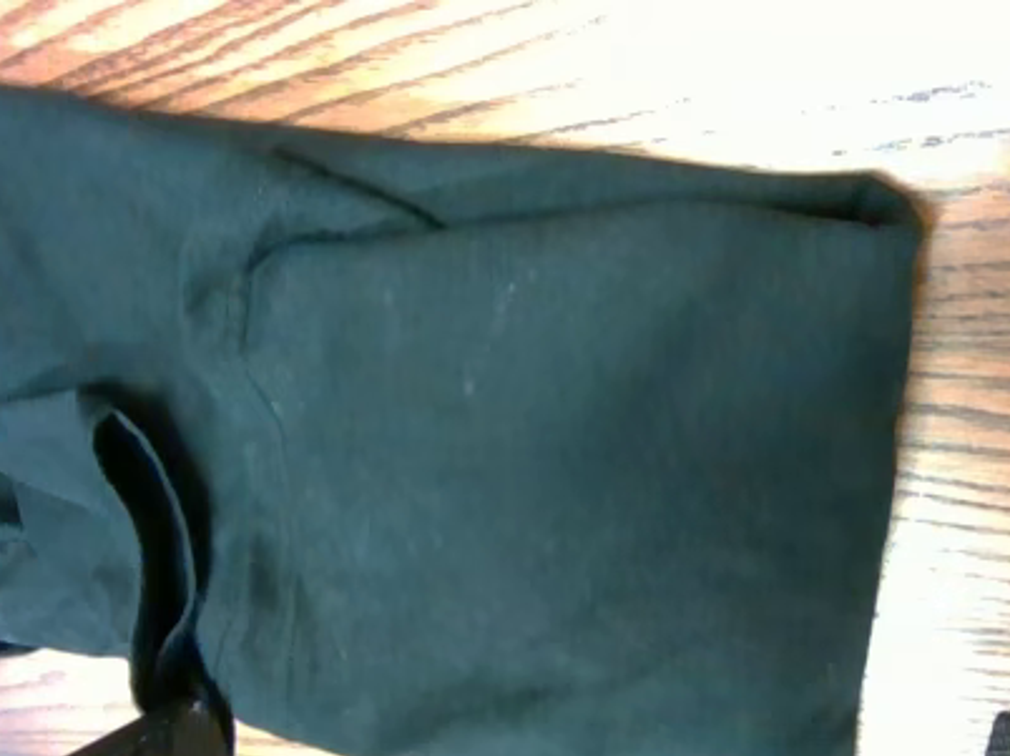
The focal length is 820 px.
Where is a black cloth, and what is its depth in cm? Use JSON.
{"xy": [390, 425], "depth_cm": 22.1}
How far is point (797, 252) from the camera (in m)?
0.176
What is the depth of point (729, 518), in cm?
20.0
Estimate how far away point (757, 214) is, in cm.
17.9
